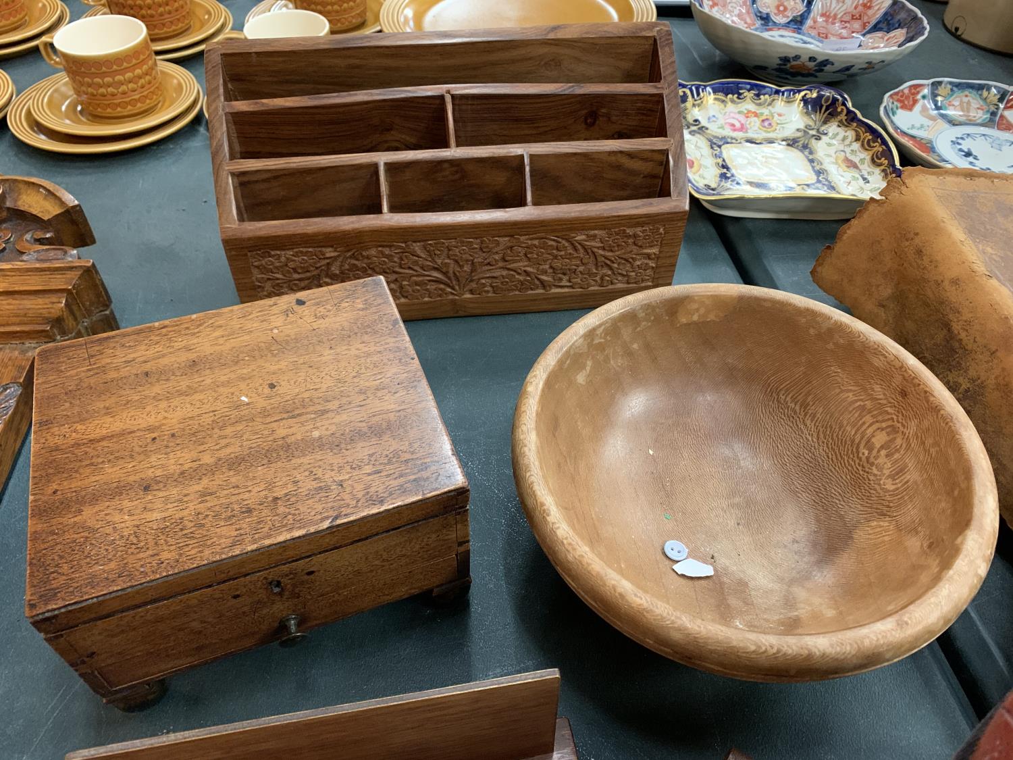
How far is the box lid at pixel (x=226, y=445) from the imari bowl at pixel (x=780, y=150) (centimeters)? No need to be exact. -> 58 cm.
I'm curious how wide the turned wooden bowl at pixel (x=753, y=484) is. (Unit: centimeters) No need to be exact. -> 31 cm.
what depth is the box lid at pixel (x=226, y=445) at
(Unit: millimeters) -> 563 mm.
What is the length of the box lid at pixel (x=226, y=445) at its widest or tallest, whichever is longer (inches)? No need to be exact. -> 9 in.
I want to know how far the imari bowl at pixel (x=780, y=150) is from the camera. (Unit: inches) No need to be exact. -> 36 in.
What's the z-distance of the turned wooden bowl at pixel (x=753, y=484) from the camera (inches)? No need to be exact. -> 26 in.
